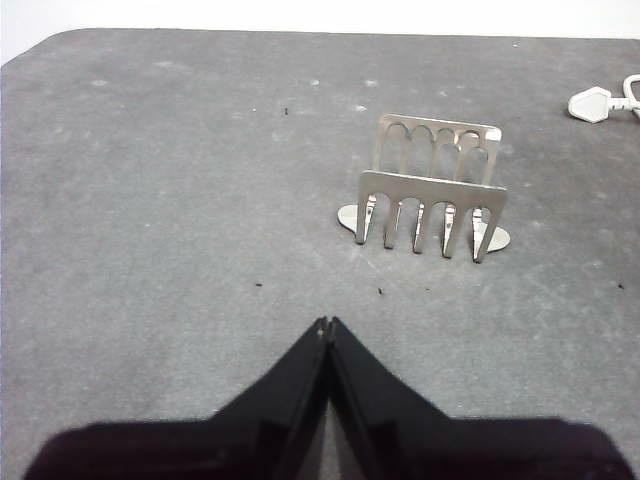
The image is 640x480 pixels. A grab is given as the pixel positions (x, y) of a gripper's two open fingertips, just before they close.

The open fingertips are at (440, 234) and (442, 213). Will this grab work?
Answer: Yes

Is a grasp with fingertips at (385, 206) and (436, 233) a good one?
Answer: No

